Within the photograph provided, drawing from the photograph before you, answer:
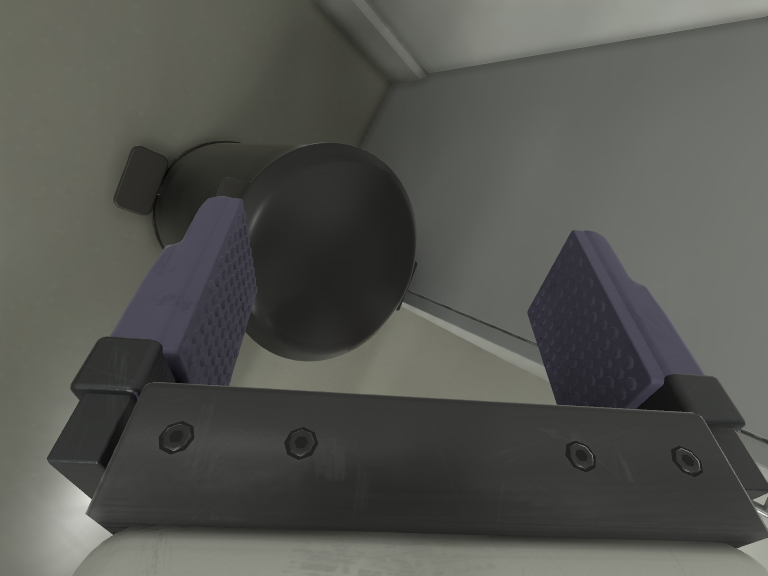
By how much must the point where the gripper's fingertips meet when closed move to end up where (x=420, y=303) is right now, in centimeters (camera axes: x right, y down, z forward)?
(4.6, 3.1, 45.9)

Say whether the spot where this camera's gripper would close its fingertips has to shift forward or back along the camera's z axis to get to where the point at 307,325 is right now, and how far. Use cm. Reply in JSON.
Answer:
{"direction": "forward", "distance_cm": 30.7}

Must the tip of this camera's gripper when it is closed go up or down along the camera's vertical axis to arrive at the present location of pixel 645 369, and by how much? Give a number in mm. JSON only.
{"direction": "down", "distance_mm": 26}

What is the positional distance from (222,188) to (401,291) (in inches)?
9.57

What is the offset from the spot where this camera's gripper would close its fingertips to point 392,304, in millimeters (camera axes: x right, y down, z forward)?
(4, 29, 383)

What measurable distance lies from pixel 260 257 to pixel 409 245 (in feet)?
0.620

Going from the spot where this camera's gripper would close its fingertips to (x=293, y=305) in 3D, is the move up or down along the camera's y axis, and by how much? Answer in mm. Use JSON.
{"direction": "down", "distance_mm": 26}

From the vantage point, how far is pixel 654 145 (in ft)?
1.465

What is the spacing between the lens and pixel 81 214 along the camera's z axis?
59.9 centimetres

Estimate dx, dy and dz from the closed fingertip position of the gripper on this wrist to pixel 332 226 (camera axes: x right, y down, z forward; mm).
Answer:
(-58, -54, 285)

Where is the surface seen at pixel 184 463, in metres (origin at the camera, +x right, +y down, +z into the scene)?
(-0.028, 0.024, 0.057)

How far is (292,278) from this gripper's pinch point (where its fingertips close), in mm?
294

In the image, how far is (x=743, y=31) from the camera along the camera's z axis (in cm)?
42.8

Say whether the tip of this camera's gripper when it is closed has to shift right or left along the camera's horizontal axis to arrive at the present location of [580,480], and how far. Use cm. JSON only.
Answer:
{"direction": "right", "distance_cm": 2.3}

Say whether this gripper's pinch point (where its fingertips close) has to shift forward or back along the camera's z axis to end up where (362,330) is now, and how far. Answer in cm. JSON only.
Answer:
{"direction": "forward", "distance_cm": 36.2}

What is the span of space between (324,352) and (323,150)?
22.1 cm

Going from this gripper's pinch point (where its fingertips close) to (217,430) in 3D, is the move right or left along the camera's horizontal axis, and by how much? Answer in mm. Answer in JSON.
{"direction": "left", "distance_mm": 31}

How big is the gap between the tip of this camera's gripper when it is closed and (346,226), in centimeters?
30.3

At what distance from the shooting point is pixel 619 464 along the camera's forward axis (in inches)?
2.51

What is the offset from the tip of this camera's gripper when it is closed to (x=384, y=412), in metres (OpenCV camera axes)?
(-0.006, 0.028, -0.065)
